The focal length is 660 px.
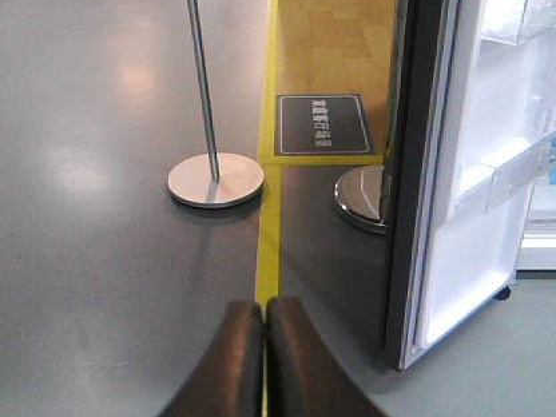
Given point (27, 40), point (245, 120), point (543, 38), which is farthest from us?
point (27, 40)

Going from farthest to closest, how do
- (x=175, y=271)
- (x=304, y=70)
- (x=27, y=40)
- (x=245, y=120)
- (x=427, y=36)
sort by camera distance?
1. (x=27, y=40)
2. (x=304, y=70)
3. (x=245, y=120)
4. (x=175, y=271)
5. (x=427, y=36)

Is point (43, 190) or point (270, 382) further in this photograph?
point (43, 190)

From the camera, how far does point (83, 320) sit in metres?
1.517

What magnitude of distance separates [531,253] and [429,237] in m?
0.564

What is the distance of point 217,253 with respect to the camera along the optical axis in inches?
67.70

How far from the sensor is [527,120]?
116.4 cm

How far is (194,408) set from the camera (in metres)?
0.088

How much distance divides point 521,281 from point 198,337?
0.768 meters

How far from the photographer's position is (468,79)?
37.37 inches

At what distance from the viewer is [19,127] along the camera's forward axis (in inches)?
91.85

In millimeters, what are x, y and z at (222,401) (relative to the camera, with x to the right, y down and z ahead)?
(-7, 26, 89)

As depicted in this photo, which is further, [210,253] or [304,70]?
[304,70]

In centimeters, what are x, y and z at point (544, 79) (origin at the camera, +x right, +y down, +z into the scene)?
(44.9, -21.8, 112.5)

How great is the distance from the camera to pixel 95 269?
1.668m

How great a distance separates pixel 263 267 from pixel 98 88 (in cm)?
132.2

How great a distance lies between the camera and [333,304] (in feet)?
5.116

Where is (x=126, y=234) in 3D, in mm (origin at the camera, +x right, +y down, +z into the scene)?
(-413, 71, 1794)

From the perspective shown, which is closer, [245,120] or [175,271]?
[175,271]

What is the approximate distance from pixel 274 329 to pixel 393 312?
1.183 meters

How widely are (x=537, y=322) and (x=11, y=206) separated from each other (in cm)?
142.9

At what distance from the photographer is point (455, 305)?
1344mm

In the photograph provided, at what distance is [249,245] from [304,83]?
1150 mm
